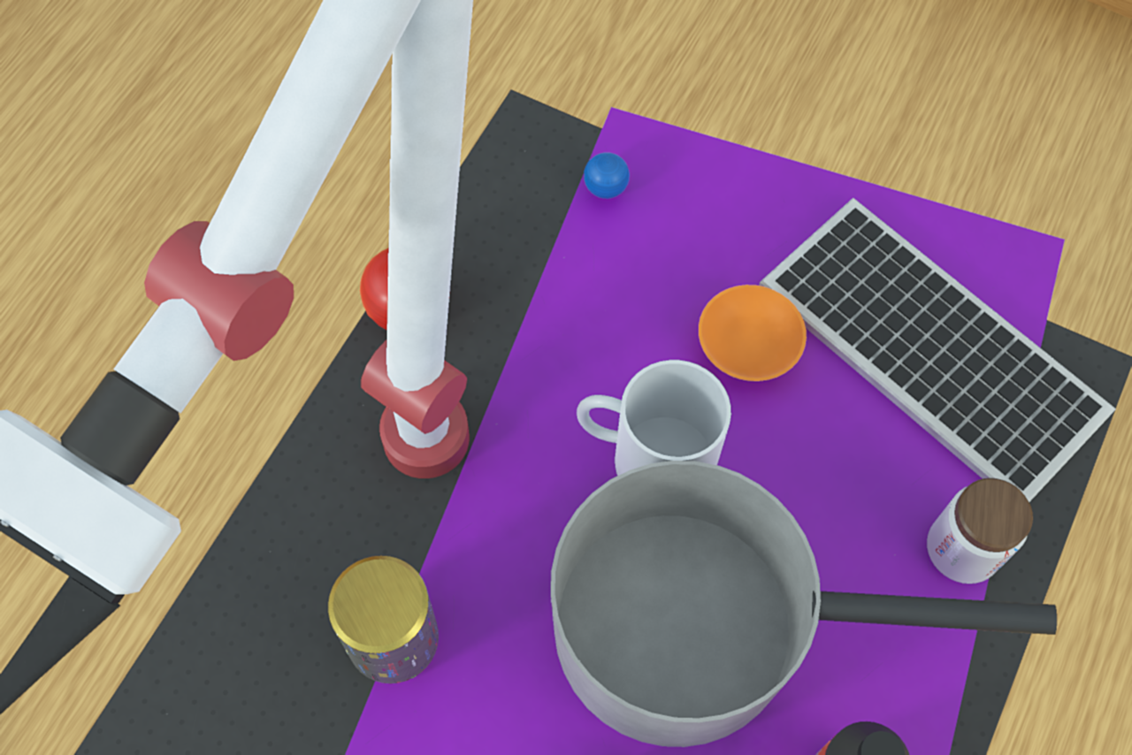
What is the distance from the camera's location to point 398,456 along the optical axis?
1.133 metres

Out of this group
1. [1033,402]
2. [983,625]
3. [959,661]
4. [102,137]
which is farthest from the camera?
[102,137]

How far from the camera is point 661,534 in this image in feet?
3.729

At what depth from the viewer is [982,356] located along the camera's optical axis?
1.199m

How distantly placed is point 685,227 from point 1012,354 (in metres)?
0.315

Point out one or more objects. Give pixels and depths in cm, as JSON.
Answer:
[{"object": "mug", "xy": [664, 416], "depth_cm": 118.1}, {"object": "can", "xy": [384, 619], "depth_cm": 99.6}]

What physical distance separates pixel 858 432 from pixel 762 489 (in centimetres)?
18.3

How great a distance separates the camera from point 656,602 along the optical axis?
111.2 centimetres

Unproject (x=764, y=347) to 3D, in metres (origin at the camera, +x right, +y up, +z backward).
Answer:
(0.178, 0.027, -1.212)

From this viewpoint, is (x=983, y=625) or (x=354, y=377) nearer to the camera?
(x=983, y=625)

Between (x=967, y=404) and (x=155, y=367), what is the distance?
72.0 centimetres

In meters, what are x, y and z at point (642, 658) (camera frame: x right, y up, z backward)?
(0.062, -0.226, -1.092)

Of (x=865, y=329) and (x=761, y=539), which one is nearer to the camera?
(x=761, y=539)

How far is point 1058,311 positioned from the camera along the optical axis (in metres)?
2.265

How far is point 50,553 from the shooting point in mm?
733

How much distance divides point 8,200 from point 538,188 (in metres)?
1.413

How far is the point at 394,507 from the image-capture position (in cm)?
114.9

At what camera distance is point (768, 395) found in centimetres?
119.6
